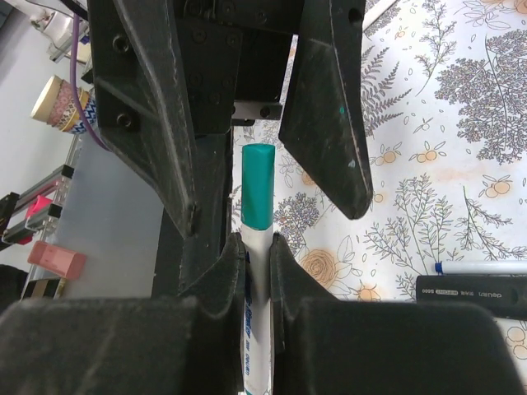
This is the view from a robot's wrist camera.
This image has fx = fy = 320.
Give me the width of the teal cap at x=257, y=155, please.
1.1 centimetres

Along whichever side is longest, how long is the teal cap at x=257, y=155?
3.1 centimetres

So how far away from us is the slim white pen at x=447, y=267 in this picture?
23.8 centimetres

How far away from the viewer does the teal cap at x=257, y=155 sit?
11.5 centimetres

